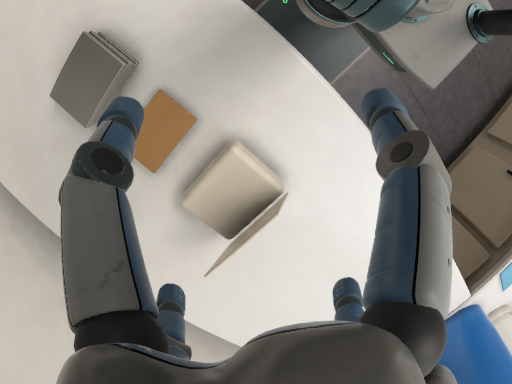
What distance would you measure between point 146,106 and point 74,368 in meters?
0.472

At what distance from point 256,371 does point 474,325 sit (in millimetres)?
1207

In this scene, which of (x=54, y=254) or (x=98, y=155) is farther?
(x=54, y=254)

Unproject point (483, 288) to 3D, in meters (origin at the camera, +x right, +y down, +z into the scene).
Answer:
(0.918, 0.389, 0.735)

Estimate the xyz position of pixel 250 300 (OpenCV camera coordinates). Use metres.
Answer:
(-0.015, 0.293, 0.673)

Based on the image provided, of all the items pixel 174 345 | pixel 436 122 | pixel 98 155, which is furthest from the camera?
pixel 436 122

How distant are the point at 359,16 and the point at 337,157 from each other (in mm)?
305

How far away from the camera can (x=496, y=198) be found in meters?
0.930

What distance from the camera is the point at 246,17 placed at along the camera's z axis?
1.227 ft

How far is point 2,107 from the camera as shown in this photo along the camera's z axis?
406 mm

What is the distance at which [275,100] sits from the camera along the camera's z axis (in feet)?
1.450

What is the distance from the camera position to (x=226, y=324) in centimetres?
72.6

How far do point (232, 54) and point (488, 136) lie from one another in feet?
5.469

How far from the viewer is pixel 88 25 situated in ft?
1.171

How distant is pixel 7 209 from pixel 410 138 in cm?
98.0

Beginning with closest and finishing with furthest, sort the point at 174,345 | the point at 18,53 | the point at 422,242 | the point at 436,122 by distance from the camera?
1. the point at 422,242
2. the point at 174,345
3. the point at 18,53
4. the point at 436,122

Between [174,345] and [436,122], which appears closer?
[174,345]

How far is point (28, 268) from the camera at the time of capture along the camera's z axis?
536 millimetres

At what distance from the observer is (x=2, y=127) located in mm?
429

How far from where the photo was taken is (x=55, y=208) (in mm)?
535

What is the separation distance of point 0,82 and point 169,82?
0.463m

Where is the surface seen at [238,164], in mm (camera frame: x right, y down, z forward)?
(-29, -46, 443)

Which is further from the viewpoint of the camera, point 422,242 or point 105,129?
point 105,129
